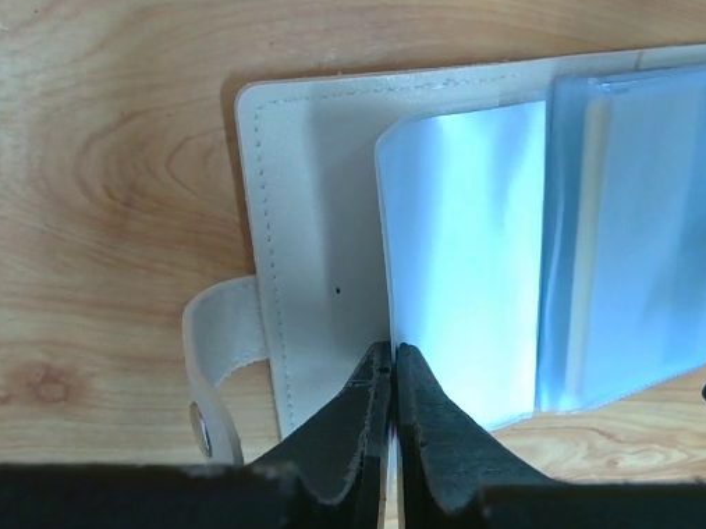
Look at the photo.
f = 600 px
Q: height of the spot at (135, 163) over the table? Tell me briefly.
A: Its height is 0.0 cm.
